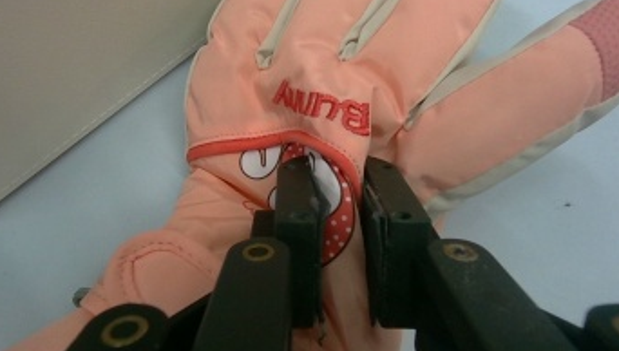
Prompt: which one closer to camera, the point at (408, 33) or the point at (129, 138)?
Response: The point at (408, 33)

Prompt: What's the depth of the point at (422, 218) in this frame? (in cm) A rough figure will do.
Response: 8cm

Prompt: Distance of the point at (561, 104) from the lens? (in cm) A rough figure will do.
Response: 9cm

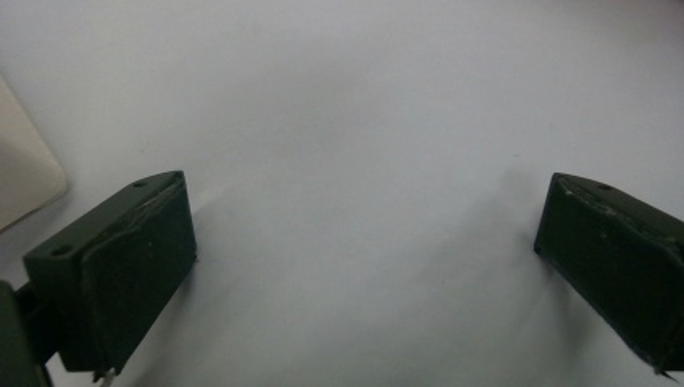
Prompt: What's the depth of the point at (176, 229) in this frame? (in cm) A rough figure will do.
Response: 8cm

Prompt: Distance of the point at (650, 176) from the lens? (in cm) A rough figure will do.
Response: 11cm

